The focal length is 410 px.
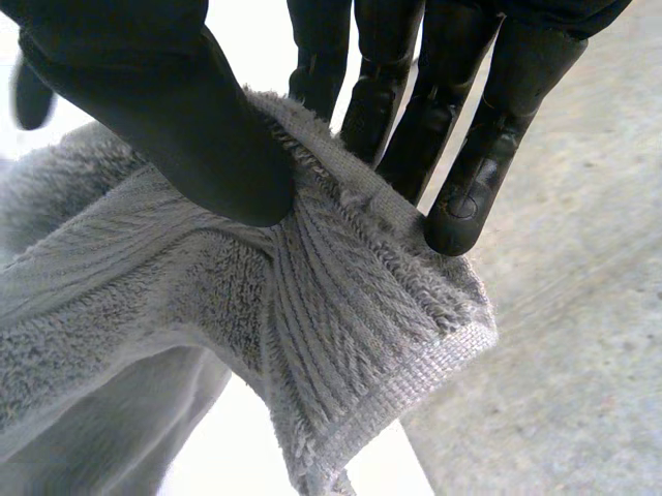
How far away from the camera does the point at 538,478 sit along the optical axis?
0.557m

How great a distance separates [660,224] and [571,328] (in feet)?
0.606

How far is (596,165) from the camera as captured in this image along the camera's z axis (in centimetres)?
62.6

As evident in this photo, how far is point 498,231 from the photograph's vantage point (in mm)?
688

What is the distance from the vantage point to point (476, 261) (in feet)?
2.280

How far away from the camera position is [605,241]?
590mm

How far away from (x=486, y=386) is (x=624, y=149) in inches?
16.45

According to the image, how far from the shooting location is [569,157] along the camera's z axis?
652 mm

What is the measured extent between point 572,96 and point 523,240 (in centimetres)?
25.9

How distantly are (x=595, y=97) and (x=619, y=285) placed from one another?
0.312 meters

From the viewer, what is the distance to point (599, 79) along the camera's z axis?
0.661 m

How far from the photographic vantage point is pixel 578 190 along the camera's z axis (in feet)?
2.069

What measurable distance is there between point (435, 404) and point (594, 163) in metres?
0.457

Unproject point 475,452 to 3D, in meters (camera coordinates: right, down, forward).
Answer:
(0.224, 0.315, 0.613)

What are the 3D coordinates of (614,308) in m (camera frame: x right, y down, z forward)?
(0.399, 0.089, 0.560)

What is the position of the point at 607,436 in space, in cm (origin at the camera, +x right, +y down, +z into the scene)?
(36.5, 25.0, 52.5)

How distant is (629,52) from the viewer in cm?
64.8

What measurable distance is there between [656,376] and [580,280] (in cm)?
14.8
